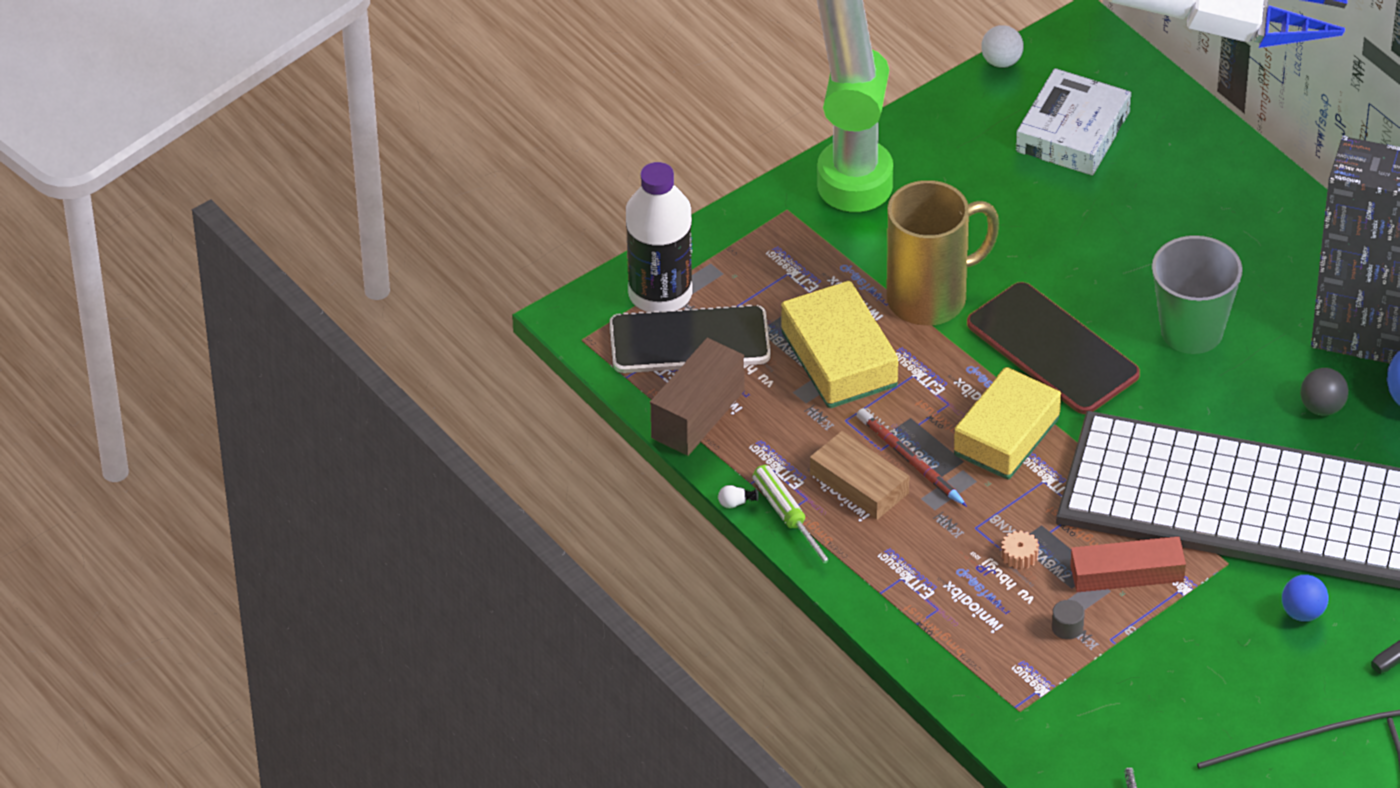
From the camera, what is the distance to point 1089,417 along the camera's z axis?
4.726 m

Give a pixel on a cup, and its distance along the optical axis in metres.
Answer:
(1195, 291), 4.819 metres

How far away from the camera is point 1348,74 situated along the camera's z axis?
4874 mm

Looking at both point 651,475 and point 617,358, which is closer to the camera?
point 617,358

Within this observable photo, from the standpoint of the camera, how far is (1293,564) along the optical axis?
15.142 feet

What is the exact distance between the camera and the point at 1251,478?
4.674m

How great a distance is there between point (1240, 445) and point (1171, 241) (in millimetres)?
207

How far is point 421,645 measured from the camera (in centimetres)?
452.4

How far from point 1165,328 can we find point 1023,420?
18.5cm

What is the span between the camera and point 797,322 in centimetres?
477.5

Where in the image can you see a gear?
(1019, 550)

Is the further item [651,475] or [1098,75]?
[651,475]

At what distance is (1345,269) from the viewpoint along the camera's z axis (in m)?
4.716

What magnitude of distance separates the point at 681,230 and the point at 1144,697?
0.621 metres

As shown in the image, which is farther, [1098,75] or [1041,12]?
[1041,12]

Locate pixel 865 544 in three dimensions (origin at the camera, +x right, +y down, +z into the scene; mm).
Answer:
(146, 133, 4646)

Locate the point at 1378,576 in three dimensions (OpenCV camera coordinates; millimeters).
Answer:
(592, 159, 4598)

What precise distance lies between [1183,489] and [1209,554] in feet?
0.225

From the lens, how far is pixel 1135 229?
4906 millimetres
